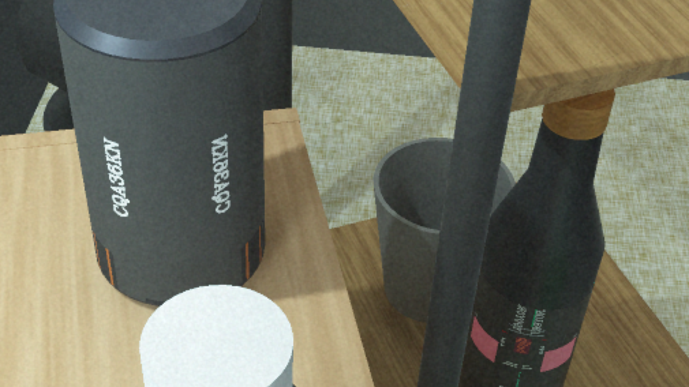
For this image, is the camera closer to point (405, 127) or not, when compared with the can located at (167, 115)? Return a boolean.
false
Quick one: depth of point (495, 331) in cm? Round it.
approx. 56 cm
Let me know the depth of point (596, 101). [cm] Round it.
approx. 48 cm
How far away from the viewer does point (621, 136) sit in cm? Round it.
approx. 84 cm
